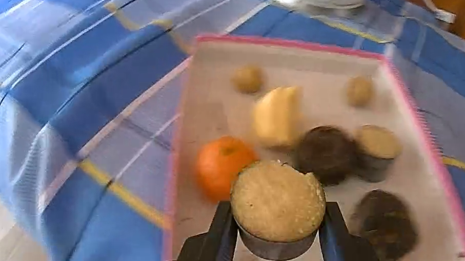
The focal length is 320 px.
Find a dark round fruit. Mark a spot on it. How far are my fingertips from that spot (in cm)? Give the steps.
Where the fingertips would meet: at (275, 209), depth ≈ 13.1 cm
Dark round fruit: at (325, 150), depth ≈ 20.9 cm
Ahead = object depth - fingertip depth = 20.9 - 13.1 = 7.8 cm
Right of the fingertips ≈ 3.3 cm
Down from the fingertips ≈ -1.9 cm
Distance = sqrt(ahead^2 + right^2 + down^2) = sqrt(7.8^2 + 3.3^2 + (-1.9)^2) = 8.7 cm
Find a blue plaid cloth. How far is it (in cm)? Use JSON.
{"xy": [55, 48], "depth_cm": 24.7}
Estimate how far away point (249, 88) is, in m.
0.260
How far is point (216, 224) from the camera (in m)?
0.097
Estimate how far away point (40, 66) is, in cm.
23.1
